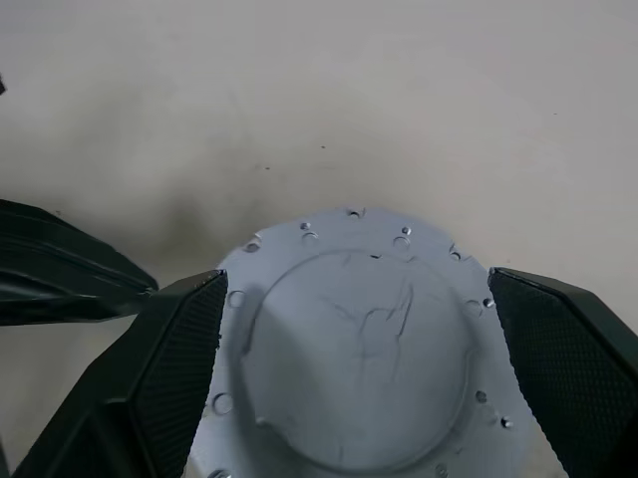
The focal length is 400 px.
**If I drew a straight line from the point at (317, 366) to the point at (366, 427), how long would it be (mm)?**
~18 mm

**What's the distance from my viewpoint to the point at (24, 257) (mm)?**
~101 mm

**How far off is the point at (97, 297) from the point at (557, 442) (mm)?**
~108 mm

